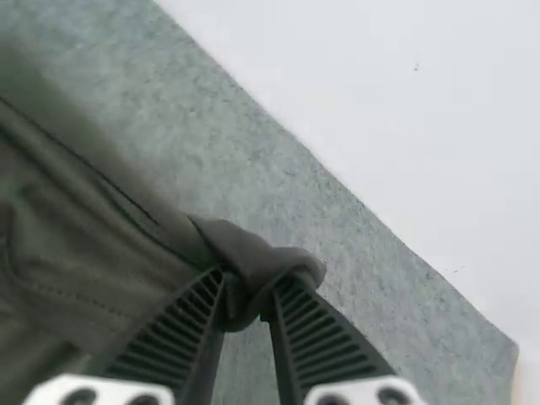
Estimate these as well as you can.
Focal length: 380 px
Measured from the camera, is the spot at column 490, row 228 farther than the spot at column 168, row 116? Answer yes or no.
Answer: yes
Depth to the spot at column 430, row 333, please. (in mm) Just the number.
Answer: 403
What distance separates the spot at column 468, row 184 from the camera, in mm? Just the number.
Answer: 343
